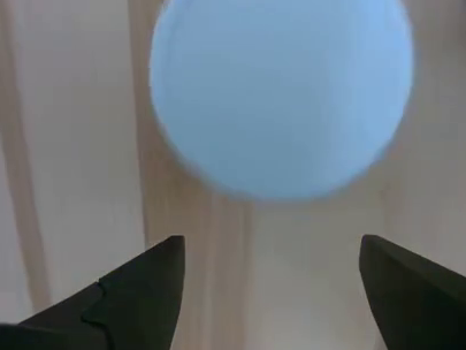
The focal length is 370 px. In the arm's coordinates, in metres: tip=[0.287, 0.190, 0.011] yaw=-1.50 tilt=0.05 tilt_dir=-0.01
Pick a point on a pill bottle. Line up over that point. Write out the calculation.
Pill bottle: pixel (282, 85)
Spot straight below the gripper: (269, 218)
Gap right in the picture ≈ -0.005 m, ignoring height (the point only appears right of the landing spot because of the viewpoint)
Gap up in the picture ≈ 0.048 m
Picture right, in the arm's axes = (cos(yaw), sin(yaw)) = (cos(-1.50), sin(-1.50)) = (0.071, -0.997)
Picture up, in the arm's axes = (-sin(yaw), cos(yaw)) = (0.997, 0.071)
Move = gap right · picture right + gap up · picture up = -0.005 · (0.071, -0.997) + 0.048 · (0.997, 0.071) = (0.048, 0.008) m
Target = tip + move = (0.287, 0.190) + (0.048, 0.008) = (0.335, 0.198) m
Length of the move = √(0.048² + 0.008²) = 0.049 m
Already lined up (within 0.02 m)? 0.049 ≥ 0.02, so no
